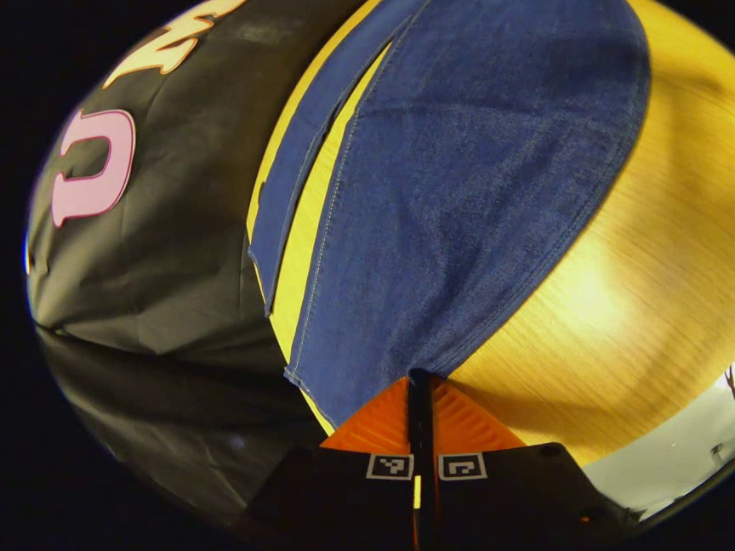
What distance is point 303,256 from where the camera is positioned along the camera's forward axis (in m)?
0.281

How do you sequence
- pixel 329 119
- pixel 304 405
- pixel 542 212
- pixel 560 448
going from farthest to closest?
1. pixel 304 405
2. pixel 329 119
3. pixel 542 212
4. pixel 560 448

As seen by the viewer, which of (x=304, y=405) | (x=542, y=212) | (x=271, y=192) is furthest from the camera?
(x=304, y=405)

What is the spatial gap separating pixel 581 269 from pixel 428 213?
0.262 ft

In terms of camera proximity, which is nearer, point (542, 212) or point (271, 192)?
point (542, 212)

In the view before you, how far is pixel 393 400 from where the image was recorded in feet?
0.358

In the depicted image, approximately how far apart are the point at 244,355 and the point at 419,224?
2.002 ft

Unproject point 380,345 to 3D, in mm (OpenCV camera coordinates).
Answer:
(7, 49, 164)

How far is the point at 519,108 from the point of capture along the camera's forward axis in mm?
81

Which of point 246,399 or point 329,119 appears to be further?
point 246,399

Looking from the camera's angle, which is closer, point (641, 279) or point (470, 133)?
point (641, 279)

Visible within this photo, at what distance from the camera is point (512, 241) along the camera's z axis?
9.3 centimetres

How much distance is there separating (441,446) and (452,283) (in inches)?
3.08

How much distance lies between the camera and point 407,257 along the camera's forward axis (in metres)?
0.143

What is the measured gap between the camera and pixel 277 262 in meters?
0.358

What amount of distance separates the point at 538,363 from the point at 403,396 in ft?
0.199

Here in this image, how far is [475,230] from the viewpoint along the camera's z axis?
107 mm

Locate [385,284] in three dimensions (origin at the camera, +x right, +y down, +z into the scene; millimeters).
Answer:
(11, 6, 159)

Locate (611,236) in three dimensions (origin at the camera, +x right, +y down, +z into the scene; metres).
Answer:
(0.077, -0.014, 0.060)

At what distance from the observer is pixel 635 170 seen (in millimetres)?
49

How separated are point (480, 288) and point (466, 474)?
0.081 meters

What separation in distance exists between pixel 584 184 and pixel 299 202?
284 millimetres

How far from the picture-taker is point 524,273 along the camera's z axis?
0.089 metres
